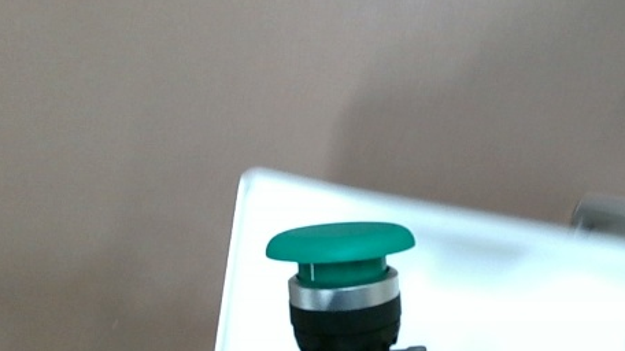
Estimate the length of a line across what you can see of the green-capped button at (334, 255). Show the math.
Real size ≈ 3.1 cm
Edge pixels: (287, 260), (410, 248)
Size in pixels = √((410 - 287)² + (260 - 248)²) = 124 px
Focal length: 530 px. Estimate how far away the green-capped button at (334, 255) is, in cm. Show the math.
Depth = focal length · real size / size in pixels = 530 · 3.1 / 124 = 13.2 cm
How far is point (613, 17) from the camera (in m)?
0.30
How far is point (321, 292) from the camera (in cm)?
13.1
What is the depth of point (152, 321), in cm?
33.3
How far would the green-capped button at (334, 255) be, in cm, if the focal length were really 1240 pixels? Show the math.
Depth = focal length · real size / size in pixels = 1240 · 3.1 / 124 = 31.0 cm
